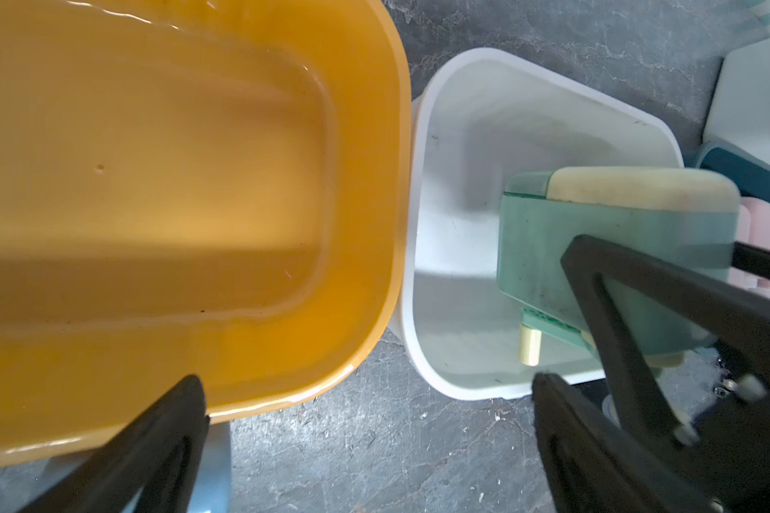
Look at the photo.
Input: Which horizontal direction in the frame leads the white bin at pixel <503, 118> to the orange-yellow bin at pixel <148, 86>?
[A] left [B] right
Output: A
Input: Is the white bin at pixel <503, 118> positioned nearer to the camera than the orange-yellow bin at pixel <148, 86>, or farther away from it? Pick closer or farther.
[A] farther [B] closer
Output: A
